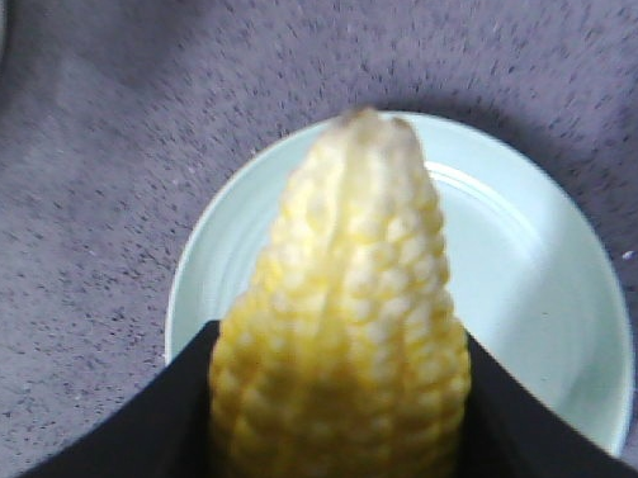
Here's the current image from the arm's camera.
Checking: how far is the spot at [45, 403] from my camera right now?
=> ~34.7 cm
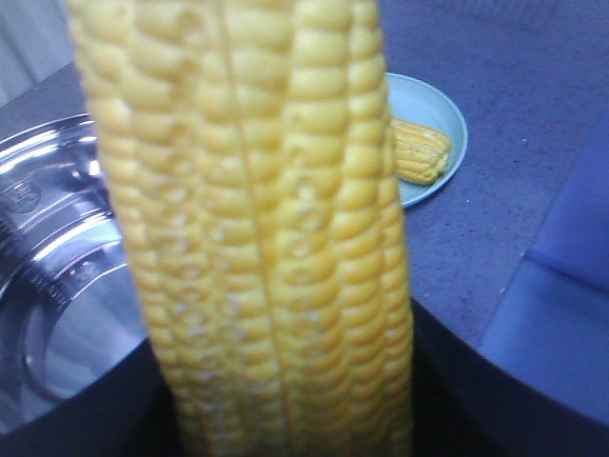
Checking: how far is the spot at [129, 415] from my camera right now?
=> ~7.0 cm
